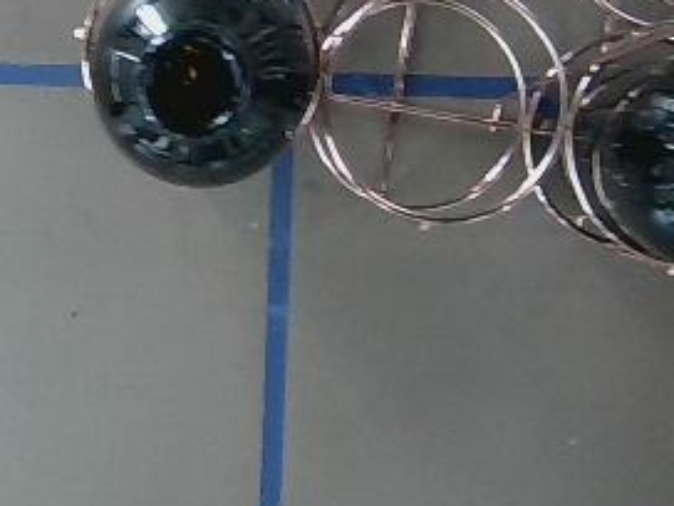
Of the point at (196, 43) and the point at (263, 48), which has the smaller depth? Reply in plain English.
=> The point at (196, 43) is closer.
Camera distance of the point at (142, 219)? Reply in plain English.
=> I'd say 51.5 cm.
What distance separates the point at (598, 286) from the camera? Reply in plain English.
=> It's about 53.7 cm away.
